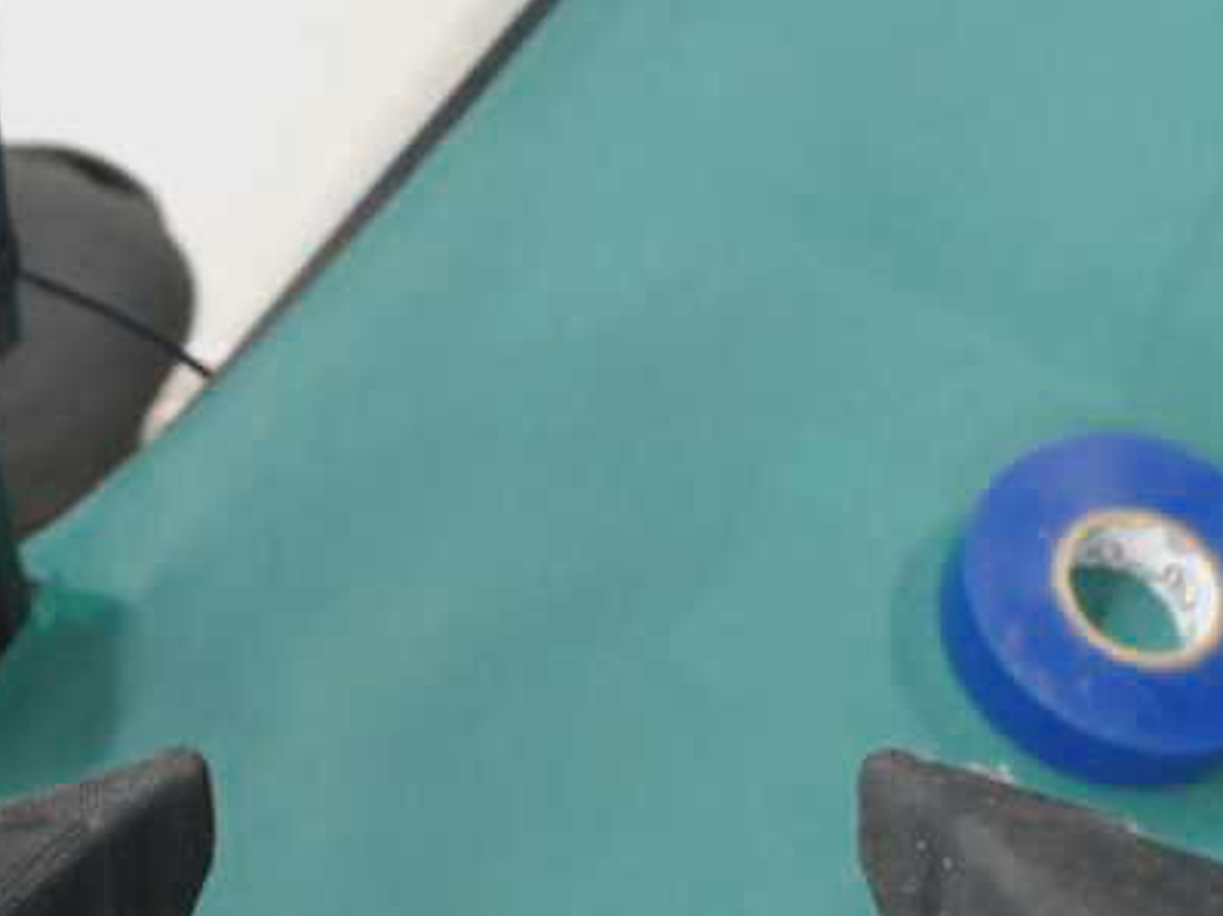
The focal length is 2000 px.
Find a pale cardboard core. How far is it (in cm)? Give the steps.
Location: (1138, 545)
Endpoints: (1077, 523), (1206, 651)
Span in the image = sqrt((1206 - 1077)^2 + (651 - 523)^2) = 182 px
Actual span ≈ 3.6 cm
Distance = focal length * actual span / span in the image = 2000 * 3.6 / 182 = 39.6 cm
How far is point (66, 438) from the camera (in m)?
0.398
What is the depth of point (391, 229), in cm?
42.7
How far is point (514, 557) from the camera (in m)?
0.398
